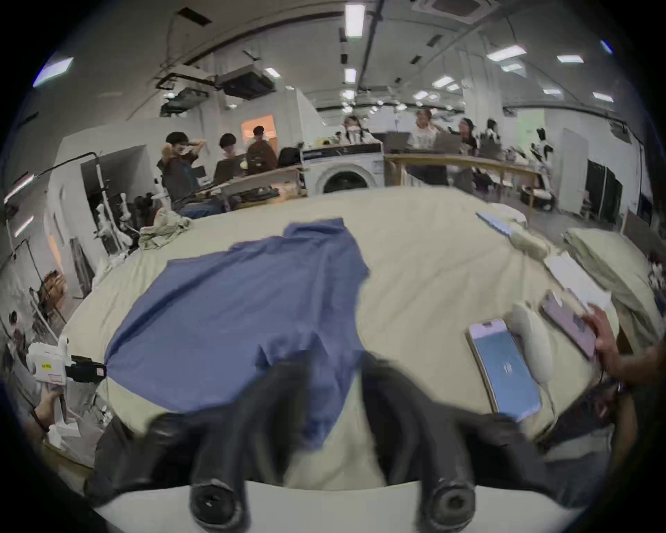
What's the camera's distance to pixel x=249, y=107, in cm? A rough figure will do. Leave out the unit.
434

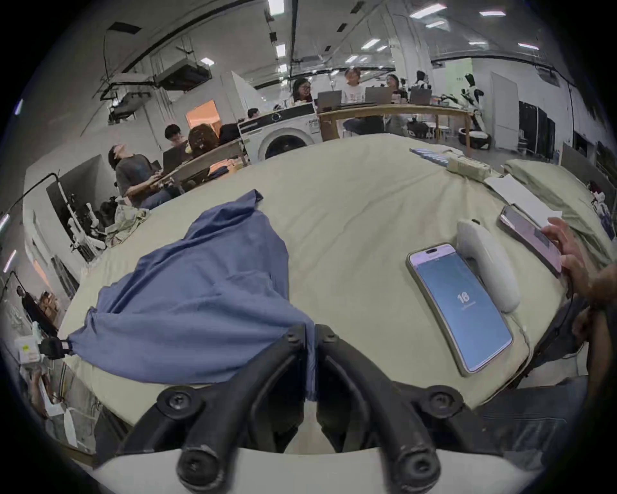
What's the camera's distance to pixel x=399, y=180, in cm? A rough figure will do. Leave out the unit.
37

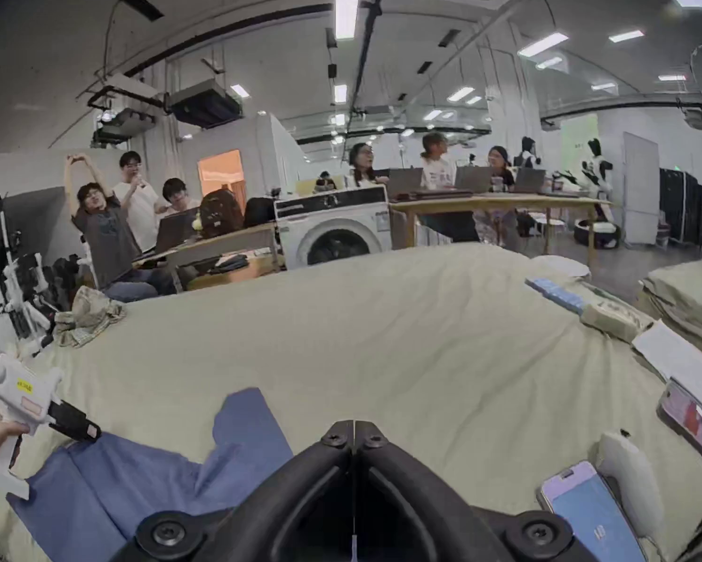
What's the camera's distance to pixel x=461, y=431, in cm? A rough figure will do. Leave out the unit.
25

